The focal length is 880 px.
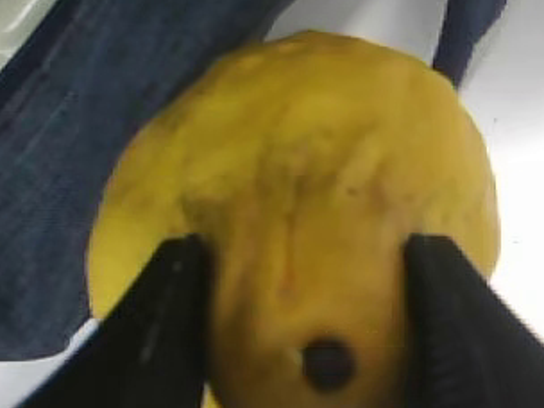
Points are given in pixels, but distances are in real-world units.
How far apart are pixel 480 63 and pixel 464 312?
0.591 feet

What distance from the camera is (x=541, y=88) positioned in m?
0.26

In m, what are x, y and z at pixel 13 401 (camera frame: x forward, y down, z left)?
(0.349, 0.074, 0.097)

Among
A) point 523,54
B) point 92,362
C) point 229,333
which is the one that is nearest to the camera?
point 92,362

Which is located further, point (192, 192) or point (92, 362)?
point (192, 192)

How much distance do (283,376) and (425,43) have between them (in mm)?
178

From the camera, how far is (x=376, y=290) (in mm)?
109

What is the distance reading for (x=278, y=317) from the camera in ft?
0.35

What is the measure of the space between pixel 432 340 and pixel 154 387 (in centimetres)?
3.1

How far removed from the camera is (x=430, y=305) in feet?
0.33

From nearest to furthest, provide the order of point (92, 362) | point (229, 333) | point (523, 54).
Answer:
point (92, 362) → point (229, 333) → point (523, 54)

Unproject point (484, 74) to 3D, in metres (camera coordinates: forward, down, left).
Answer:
(0.263, -0.039, -0.065)

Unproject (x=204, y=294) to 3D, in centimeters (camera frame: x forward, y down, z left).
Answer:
(10.9, 1.1, 0.8)

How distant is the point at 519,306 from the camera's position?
0.28 metres

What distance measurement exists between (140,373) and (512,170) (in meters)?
0.20

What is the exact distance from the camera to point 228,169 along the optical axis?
126mm

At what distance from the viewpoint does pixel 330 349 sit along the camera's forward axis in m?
0.11

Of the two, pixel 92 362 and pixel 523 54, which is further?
pixel 523 54

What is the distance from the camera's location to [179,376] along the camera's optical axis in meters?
0.10

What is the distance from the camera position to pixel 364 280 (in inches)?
4.32

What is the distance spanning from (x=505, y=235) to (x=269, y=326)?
182 mm
